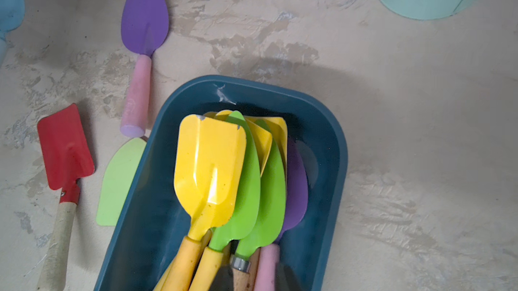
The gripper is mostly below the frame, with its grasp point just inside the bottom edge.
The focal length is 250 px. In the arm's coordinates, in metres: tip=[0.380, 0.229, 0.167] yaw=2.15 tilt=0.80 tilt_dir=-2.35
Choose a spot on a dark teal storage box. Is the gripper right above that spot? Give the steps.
Dark teal storage box: at (155, 221)
Where the gripper would land: (286, 250)
Error right in the picture ≈ -0.125 m
Error up in the picture ≈ 0.023 m
Picture right, in the arm's axes = (cos(yaw), sin(yaw)) = (cos(2.15), sin(2.15)) = (-0.547, 0.837)
Picture up, in the arm's axes = (-sin(yaw), cos(yaw)) = (-0.837, -0.547)
Move = error right × picture right + error up × picture up = -0.125 × (-0.547, 0.837) + 0.023 × (-0.837, -0.547) = (0.049, -0.117) m
Target = tip + move = (0.380, 0.229) + (0.049, -0.117) = (0.429, 0.112) m
Length of the move = √(0.049² + (-0.117)²) = 0.127 m
Lined up (within 0.02 m)? 0.127 ≥ 0.02, so no
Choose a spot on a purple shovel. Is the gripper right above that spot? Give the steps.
Purple shovel: at (145, 12)
Where the gripper would land: (286, 250)
Error right in the picture ≈ -0.179 m
Error up in the picture ≈ 0.278 m
Picture right, in the arm's axes = (cos(yaw), sin(yaw)) = (cos(2.15), sin(2.15)) = (-0.547, 0.837)
Picture up, in the arm's axes = (-sin(yaw), cos(yaw)) = (-0.837, -0.547)
Move = error right × picture right + error up × picture up = -0.179 × (-0.547, 0.837) + 0.278 × (-0.837, -0.547) = (-0.135, -0.302) m
Target = tip + move = (0.380, 0.229) + (-0.135, -0.302) = (0.245, -0.073) m
Length of the move = √((-0.135)² + (-0.302)²) = 0.331 m
Lined up (within 0.02 m)? 0.331 ≥ 0.02, so no
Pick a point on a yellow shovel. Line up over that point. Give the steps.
Yellow shovel: at (211, 148)
Where the gripper would land: (286, 250)
Error right in the picture ≈ -0.057 m
Error up in the picture ≈ 0.079 m
Picture right, in the arm's axes = (cos(yaw), sin(yaw)) = (cos(2.15), sin(2.15)) = (-0.547, 0.837)
Picture up, in the arm's axes = (-sin(yaw), cos(yaw)) = (-0.837, -0.547)
Move = error right × picture right + error up × picture up = -0.057 × (-0.547, 0.837) + 0.079 × (-0.837, -0.547) = (-0.035, -0.091) m
Target = tip + move = (0.380, 0.229) + (-0.035, -0.091) = (0.345, 0.138) m
Length of the move = √((-0.035)² + (-0.091)²) = 0.097 m
Lined up already (within 0.02 m)? 0.097 ≥ 0.02, so no
